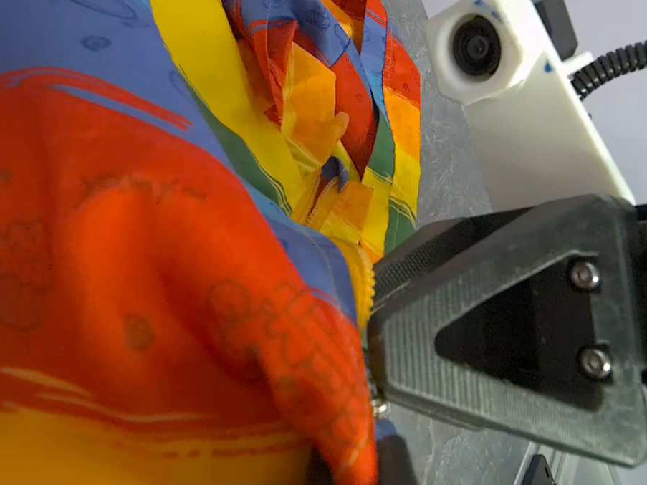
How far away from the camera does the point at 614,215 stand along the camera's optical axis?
11.9 centimetres

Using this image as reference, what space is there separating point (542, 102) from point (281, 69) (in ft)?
0.590

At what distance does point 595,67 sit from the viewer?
5.79 inches

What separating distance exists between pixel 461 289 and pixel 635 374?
0.051 metres

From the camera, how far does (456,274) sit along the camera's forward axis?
0.107m

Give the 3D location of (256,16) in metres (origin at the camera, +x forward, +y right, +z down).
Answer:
(0.282, -0.039, -0.127)

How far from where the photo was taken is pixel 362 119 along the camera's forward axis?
324 mm

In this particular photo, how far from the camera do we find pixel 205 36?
0.265m

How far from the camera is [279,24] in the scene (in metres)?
0.288

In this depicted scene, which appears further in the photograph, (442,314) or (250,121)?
(250,121)

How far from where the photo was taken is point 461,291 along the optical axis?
0.106 metres

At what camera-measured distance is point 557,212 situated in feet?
0.384

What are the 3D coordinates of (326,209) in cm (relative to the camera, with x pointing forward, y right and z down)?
(30.1, 0.3, -2.0)

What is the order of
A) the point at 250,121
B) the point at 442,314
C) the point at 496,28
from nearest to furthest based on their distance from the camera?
the point at 442,314
the point at 496,28
the point at 250,121

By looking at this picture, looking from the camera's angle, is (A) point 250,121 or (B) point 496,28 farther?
(A) point 250,121

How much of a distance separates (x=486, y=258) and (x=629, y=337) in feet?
0.139

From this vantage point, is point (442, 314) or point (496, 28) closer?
point (442, 314)

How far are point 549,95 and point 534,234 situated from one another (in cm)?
4.6

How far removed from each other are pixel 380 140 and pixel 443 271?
240 mm

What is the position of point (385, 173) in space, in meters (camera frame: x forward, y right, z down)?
(0.348, 0.046, -0.048)

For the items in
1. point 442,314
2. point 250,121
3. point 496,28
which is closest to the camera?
point 442,314

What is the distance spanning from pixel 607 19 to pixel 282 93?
1.626ft

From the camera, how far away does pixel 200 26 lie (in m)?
0.263
